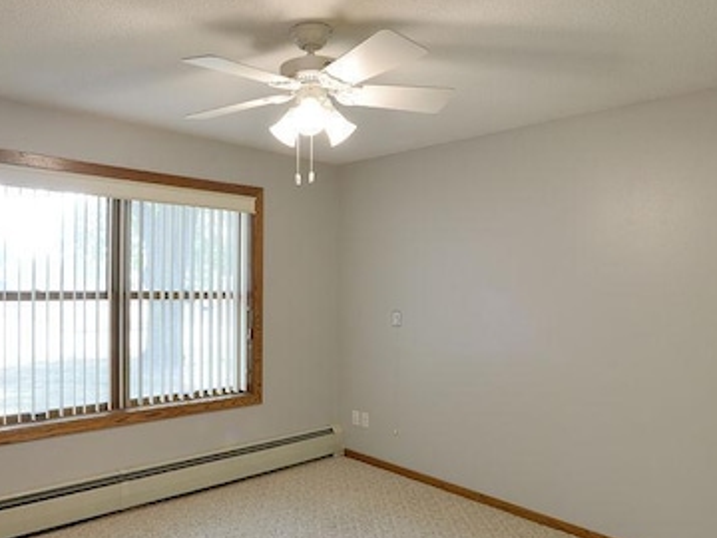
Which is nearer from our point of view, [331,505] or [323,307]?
[331,505]

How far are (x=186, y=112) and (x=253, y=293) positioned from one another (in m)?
1.51

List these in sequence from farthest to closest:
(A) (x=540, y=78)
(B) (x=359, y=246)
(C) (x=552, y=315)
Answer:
(B) (x=359, y=246) > (C) (x=552, y=315) > (A) (x=540, y=78)

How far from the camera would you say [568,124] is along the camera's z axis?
3813 millimetres

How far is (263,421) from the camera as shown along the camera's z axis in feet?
14.7

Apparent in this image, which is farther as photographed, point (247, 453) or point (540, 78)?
point (247, 453)

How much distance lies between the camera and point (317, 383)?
4909 millimetres

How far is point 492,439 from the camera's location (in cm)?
411

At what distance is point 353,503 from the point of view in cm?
395

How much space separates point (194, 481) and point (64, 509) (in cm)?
89

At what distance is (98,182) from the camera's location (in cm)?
347

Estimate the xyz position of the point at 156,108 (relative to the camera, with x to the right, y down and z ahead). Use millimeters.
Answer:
(-1181, -932, 3345)

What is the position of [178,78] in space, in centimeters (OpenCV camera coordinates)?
(-90, -94, 285)

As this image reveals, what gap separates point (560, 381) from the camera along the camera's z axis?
3.82 metres

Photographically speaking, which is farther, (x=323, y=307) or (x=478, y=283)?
(x=323, y=307)

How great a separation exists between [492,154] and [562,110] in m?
0.59

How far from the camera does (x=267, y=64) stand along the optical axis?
8.99ft

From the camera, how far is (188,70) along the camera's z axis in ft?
9.04

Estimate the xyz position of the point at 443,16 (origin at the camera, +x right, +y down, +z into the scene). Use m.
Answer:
(0.30, -0.94, 2.32)

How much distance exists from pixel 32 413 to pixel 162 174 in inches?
66.6

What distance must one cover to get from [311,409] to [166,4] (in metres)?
3.47

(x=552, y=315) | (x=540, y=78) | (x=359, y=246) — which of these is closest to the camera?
(x=540, y=78)

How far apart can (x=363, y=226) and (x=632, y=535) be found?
2.71m
